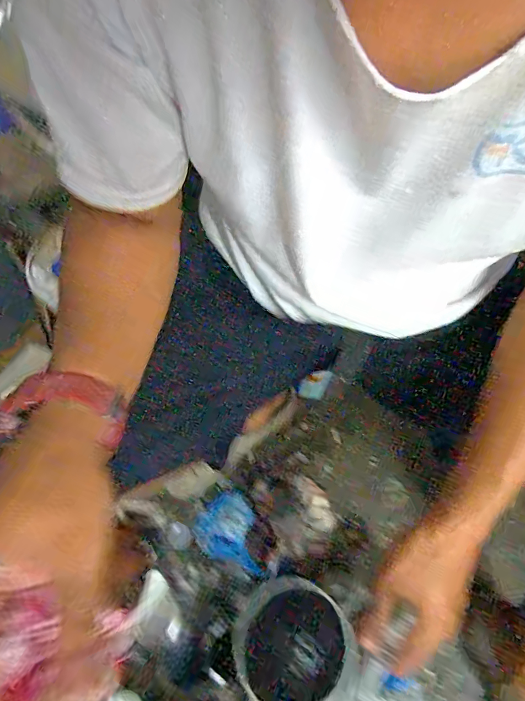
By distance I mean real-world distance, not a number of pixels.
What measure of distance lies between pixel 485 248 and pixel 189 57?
239 mm

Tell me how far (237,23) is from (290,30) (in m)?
0.028

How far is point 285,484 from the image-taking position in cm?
75.4

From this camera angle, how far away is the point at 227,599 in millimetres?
653

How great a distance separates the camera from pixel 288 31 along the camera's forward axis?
0.209 metres

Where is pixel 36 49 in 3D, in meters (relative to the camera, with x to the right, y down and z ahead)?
(-0.129, -0.171, 0.236)

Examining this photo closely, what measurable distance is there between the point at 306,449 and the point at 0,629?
0.636 m

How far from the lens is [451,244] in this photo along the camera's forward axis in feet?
1.007

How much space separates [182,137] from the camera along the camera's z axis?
0.283 meters

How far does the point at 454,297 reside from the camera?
1.260 ft

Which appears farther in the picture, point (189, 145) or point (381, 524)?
point (381, 524)

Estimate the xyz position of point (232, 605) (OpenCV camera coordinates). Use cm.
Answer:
(-4.6, 39.9, 64.8)

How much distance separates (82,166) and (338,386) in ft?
2.001

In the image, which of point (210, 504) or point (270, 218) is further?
point (210, 504)

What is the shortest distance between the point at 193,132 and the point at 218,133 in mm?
19

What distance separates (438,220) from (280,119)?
127 millimetres

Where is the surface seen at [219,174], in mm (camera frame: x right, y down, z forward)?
(-32, -130, 305)

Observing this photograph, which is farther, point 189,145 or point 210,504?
point 210,504

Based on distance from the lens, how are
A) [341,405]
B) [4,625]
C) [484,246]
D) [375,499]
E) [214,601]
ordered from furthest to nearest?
[341,405] → [375,499] → [214,601] → [484,246] → [4,625]

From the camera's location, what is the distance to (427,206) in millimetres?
278

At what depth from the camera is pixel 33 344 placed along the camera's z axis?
60.5 centimetres

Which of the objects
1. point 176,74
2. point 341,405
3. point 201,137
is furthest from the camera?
point 341,405

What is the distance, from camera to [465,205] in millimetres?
272
